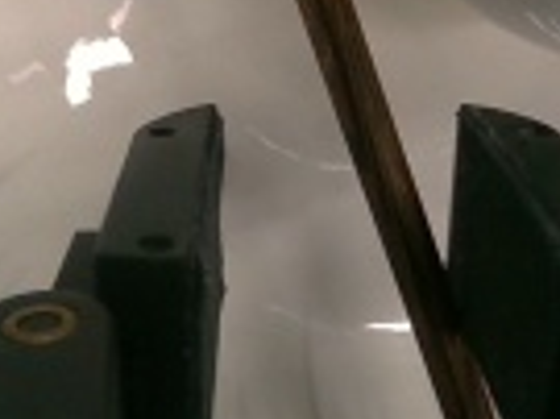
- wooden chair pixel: Not visible
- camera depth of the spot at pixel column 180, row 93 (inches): 5
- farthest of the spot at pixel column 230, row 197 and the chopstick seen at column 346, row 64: spot at pixel column 230, row 197
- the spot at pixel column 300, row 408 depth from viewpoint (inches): 5
